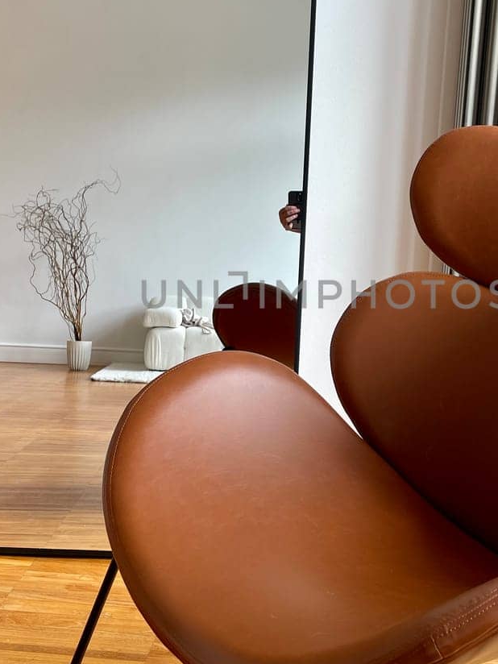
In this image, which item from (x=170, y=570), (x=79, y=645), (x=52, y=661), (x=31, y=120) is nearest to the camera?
(x=170, y=570)

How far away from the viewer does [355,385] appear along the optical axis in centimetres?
149

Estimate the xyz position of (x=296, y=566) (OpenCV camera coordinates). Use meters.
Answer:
(0.06, 0.29, 1.14)

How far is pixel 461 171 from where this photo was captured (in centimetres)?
141

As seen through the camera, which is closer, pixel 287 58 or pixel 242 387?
pixel 242 387

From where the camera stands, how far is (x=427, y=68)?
210 centimetres

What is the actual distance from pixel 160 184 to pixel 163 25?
1.15 feet

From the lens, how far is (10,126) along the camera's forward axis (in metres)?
2.05

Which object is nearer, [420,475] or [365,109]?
[420,475]

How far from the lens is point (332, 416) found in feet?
4.84

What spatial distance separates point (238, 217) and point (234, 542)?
1.06 meters

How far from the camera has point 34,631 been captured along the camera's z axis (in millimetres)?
1781

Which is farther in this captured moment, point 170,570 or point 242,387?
point 242,387

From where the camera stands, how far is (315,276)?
2.16 metres

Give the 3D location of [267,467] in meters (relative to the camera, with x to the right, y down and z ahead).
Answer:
(0.03, 0.19, 1.31)

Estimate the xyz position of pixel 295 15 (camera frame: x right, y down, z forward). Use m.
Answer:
(0.10, -0.72, 2.03)

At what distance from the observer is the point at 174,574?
3.49 feet

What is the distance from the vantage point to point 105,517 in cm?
114

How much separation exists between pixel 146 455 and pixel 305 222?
1.03 metres

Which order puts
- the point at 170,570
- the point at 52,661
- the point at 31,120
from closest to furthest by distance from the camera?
the point at 170,570 < the point at 52,661 < the point at 31,120

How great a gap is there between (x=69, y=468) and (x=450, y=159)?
120 centimetres

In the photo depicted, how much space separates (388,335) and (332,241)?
28.7 inches

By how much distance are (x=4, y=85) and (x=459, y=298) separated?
1.18 metres
